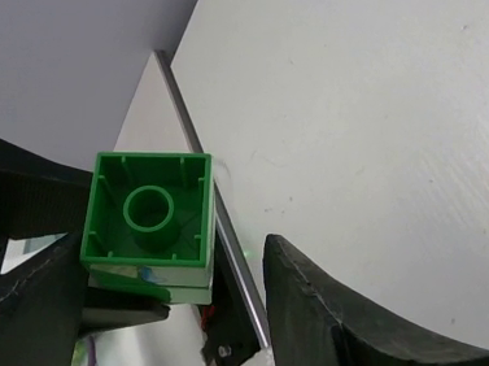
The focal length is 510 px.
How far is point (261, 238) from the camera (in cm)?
45.2
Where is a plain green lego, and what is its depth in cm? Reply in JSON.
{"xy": [149, 223], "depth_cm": 14.5}
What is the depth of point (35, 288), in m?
0.101
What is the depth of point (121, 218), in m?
0.143
